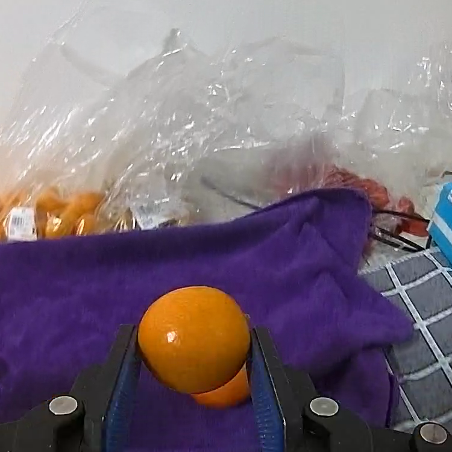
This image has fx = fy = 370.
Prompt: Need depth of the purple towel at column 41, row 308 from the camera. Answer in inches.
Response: 12.0 inches

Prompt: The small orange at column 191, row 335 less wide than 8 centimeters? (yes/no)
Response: Yes

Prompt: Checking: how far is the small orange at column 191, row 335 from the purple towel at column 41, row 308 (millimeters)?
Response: 244 millimeters

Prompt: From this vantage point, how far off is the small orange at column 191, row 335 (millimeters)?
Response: 103 millimeters

